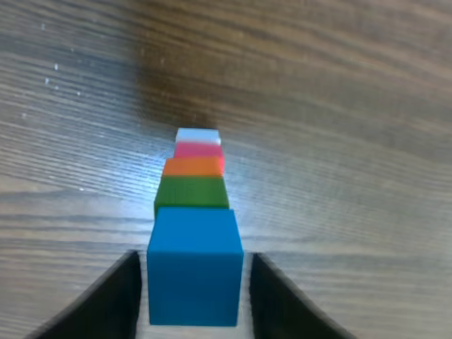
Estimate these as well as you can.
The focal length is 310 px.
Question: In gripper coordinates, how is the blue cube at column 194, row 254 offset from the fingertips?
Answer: left by 0.0 in, up by 0.6 in and back by 0.4 in

